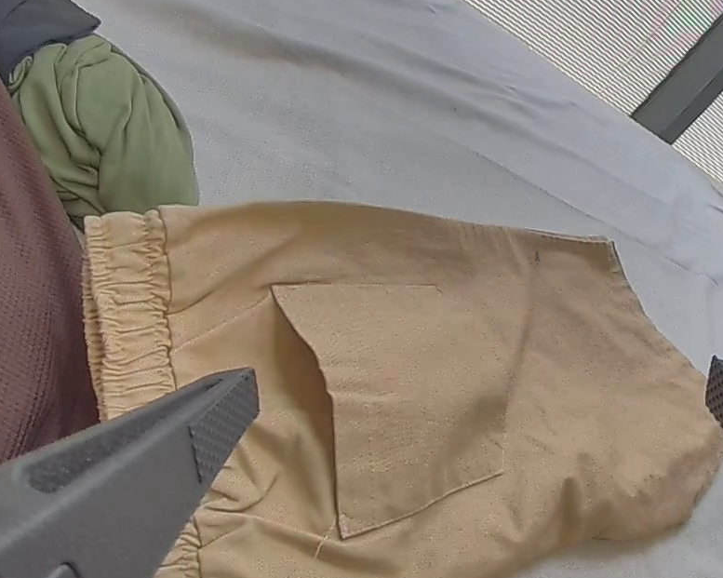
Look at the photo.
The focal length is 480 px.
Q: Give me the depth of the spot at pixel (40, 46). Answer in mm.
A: 222mm
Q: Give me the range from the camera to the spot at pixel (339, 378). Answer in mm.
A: 209mm
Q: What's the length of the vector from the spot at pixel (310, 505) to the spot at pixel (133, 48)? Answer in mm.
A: 319mm
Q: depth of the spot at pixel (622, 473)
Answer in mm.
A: 286mm
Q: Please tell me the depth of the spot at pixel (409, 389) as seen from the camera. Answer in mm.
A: 231mm
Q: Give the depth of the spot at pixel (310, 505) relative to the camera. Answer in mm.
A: 191mm
